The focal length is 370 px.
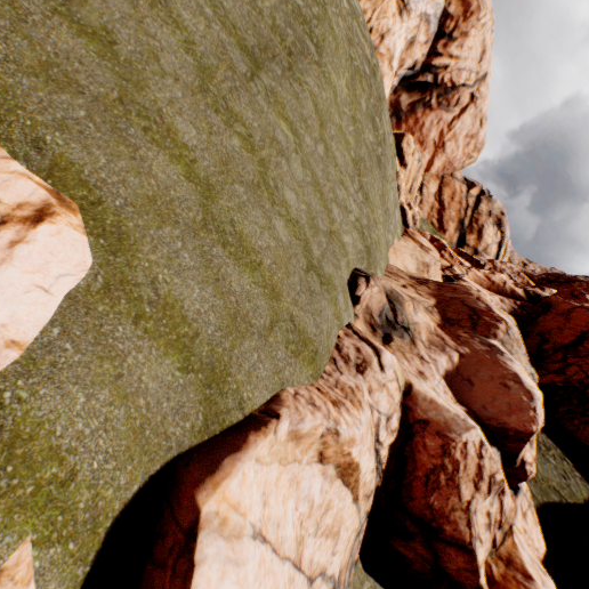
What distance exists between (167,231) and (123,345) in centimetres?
263

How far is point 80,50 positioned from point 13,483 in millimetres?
7924

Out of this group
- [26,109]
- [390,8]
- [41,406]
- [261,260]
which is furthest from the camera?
[390,8]

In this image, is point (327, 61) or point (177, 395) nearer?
point (177, 395)

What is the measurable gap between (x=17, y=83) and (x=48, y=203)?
257 cm

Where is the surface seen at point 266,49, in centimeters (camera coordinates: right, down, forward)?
(-108, -951, 1383)

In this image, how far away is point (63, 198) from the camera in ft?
19.5

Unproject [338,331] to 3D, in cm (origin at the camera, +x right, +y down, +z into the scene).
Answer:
(157, 131, 1309)

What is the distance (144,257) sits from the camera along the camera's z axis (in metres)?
6.91

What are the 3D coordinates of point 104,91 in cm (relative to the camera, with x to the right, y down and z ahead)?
(-395, -422, 748)

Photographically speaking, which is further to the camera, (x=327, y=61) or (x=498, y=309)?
(x=498, y=309)

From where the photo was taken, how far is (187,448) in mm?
6636

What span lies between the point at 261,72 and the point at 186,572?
14.3 metres

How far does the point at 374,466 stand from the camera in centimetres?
1136

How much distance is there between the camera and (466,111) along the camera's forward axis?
49.8m

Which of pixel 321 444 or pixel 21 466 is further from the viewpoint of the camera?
pixel 321 444

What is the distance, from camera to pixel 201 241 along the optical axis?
27.2ft

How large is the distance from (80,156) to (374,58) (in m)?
25.6

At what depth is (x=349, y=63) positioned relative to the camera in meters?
21.3

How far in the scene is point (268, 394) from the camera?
8649 mm

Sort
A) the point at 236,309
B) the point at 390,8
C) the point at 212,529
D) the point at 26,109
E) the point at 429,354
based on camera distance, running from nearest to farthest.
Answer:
the point at 212,529
the point at 26,109
the point at 236,309
the point at 429,354
the point at 390,8

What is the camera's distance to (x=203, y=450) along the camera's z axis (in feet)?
21.8

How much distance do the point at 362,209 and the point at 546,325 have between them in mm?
27420
